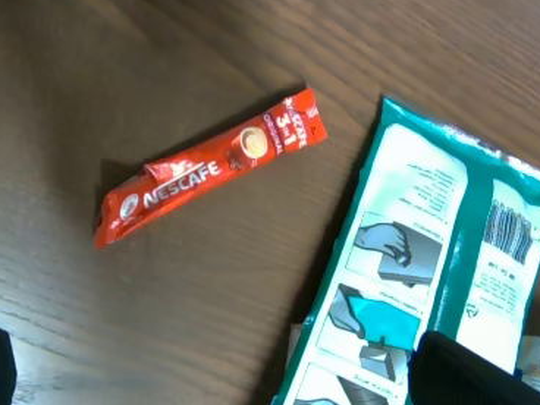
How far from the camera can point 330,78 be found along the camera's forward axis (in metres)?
0.316

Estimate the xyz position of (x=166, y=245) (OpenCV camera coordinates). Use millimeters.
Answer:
(-60, 25, 269)

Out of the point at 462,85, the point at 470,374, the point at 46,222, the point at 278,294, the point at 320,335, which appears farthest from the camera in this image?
the point at 462,85

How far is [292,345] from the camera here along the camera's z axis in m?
0.293

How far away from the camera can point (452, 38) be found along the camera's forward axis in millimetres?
360

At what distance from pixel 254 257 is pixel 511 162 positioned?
19.3 centimetres

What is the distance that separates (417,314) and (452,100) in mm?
161

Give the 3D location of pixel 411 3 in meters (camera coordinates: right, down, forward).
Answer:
(0.098, -0.140, 0.345)

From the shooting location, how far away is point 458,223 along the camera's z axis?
31.0cm

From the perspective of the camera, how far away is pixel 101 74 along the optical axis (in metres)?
0.255

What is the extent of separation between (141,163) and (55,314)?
9.4cm

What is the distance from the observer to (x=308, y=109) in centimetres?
29.7

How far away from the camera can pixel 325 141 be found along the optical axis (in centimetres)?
31.4

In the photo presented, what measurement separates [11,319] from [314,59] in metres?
0.237

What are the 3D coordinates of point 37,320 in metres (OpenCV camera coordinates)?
(-0.123, 0.063, 0.239)

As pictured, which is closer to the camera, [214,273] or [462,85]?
[214,273]

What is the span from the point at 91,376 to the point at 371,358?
6.09 inches

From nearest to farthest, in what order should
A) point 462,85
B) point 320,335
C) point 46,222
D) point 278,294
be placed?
1. point 46,222
2. point 320,335
3. point 278,294
4. point 462,85

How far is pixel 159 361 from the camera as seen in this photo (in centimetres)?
26.6

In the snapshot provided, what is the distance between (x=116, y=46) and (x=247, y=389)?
0.705 feet

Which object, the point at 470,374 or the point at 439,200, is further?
the point at 439,200

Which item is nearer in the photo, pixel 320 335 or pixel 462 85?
pixel 320 335

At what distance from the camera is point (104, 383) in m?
0.253
